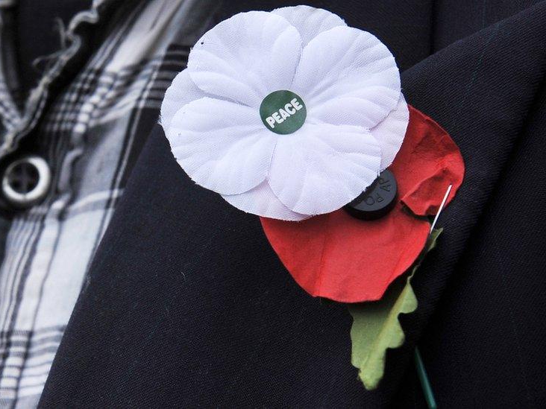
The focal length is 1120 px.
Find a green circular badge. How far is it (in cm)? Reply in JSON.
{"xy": [283, 112], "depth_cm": 29.6}
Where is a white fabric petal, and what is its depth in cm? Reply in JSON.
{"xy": [324, 167], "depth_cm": 29.4}
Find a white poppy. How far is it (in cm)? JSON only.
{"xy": [286, 111], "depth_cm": 29.6}
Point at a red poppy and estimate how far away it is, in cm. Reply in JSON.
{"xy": [381, 241], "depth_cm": 30.1}
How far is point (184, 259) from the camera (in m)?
0.34
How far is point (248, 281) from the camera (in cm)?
33.7
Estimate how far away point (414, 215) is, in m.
0.30
